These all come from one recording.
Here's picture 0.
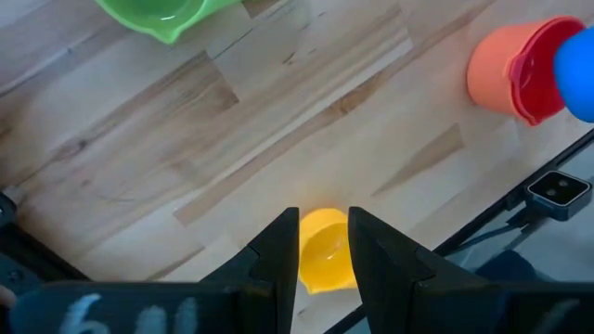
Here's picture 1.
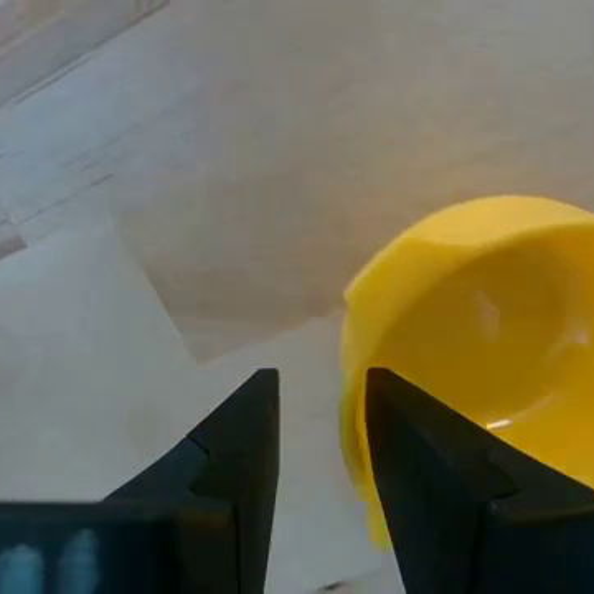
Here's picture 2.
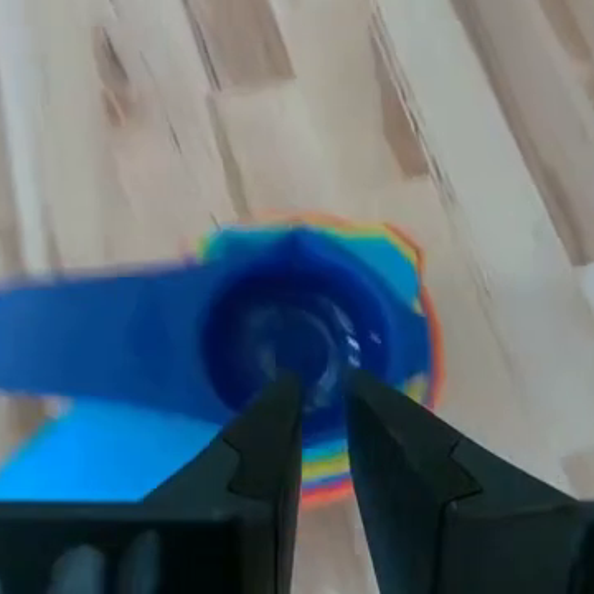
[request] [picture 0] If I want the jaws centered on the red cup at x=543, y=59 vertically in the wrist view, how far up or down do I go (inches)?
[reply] Up by 2.2 in
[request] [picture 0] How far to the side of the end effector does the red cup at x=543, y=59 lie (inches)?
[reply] Right by 7.4 in
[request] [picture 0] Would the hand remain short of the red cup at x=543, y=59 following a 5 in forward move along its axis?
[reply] Yes
